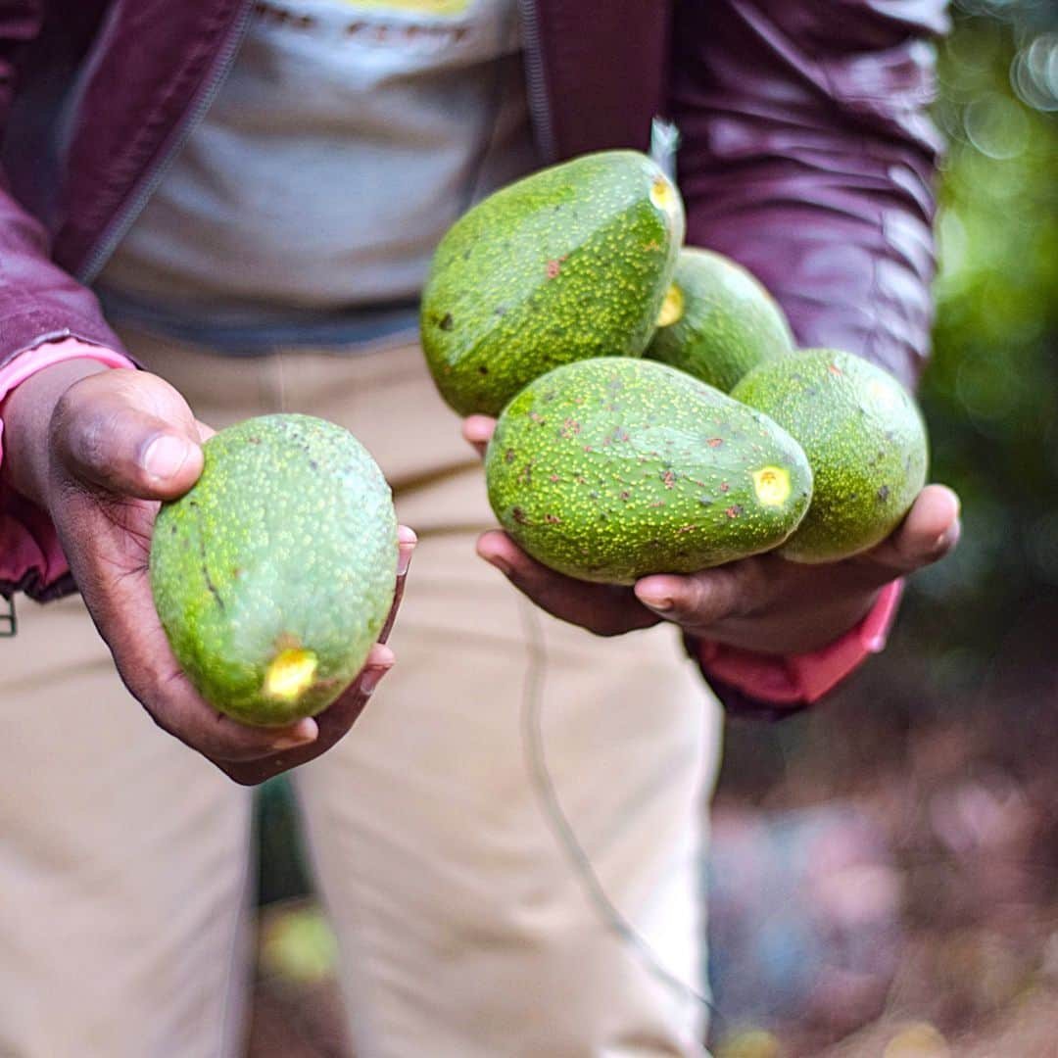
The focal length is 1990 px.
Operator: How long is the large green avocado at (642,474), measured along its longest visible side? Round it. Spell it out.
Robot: eleven centimetres
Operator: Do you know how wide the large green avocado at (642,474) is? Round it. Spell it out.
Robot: seven centimetres
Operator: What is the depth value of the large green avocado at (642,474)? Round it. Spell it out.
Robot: sixty-seven centimetres
